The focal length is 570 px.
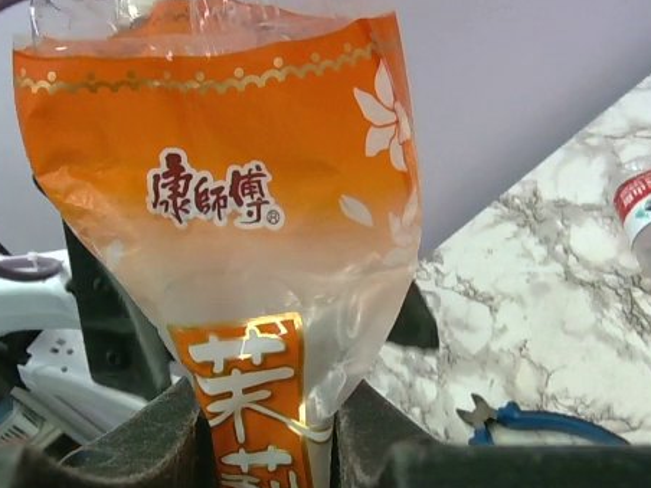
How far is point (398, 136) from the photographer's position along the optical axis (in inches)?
4.33

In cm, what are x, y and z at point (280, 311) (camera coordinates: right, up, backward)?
(-0.8, -1.3, -10.4)

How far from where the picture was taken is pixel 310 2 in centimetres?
10.7

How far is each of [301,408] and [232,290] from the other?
25 mm

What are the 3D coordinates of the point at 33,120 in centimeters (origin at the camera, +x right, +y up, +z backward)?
(-5.1, 2.2, -9.8)

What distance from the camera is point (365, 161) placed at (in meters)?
0.107

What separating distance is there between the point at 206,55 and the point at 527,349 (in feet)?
1.718

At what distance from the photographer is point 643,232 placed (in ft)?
1.643

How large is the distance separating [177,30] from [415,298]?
13.7 cm

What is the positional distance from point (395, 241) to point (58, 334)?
19.82 inches

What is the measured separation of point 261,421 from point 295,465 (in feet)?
0.034

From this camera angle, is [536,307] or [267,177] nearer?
[267,177]

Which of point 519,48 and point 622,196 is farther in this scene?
point 519,48

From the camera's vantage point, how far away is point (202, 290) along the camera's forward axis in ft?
0.337

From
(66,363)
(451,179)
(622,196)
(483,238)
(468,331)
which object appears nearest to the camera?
(66,363)

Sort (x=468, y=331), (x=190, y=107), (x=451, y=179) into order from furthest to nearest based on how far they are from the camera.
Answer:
(x=451, y=179), (x=468, y=331), (x=190, y=107)

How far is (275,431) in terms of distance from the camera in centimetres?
10.1

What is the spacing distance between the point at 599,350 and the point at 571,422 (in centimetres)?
8.7

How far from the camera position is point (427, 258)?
786mm

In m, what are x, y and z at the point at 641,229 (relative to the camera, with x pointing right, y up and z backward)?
(0.279, 0.012, -0.505)

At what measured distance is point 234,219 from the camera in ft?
0.336

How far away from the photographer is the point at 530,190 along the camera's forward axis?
0.755m

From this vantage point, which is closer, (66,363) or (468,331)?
(66,363)
